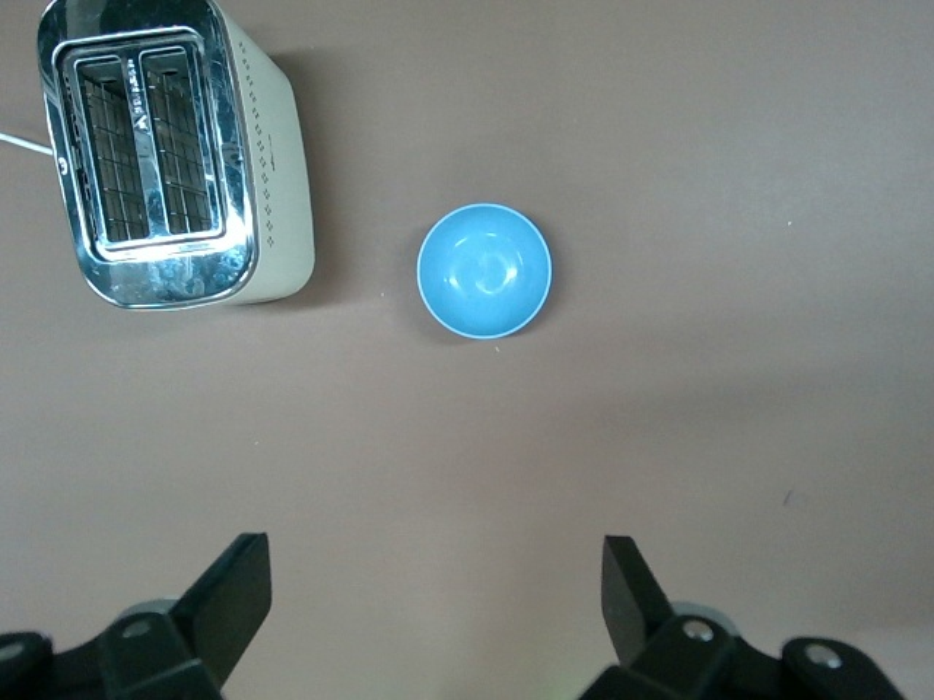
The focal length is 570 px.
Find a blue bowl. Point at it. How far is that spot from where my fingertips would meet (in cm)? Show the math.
Where the fingertips would meet: at (436, 569), depth: about 16.4 cm
Blue bowl: at (485, 258), depth: about 59.7 cm
Ahead = object depth - fingertip depth = 59.7 - 16.4 = 43.3 cm
Right of the fingertips: about 2.5 cm
Down from the fingertips: about -16.5 cm
Total distance = sqrt(ahead^2 + right^2 + down^2) = sqrt(43.3^2 + 2.5^2 + (-16.5)^2) = 46.4 cm
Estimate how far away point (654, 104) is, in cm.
59.2
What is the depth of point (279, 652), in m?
0.691
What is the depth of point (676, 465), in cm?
64.4
